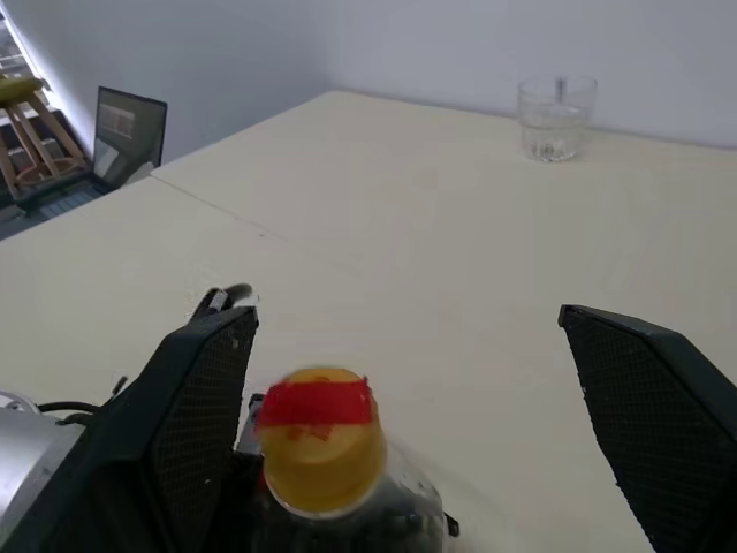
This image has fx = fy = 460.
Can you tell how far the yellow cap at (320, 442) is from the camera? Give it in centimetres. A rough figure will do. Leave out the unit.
10

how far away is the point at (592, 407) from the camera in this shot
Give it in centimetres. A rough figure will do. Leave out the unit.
9

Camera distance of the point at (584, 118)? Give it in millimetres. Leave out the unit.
499

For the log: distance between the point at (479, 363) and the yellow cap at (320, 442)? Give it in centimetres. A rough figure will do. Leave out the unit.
24

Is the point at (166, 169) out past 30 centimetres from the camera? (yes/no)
yes

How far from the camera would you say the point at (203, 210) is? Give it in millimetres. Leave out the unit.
567

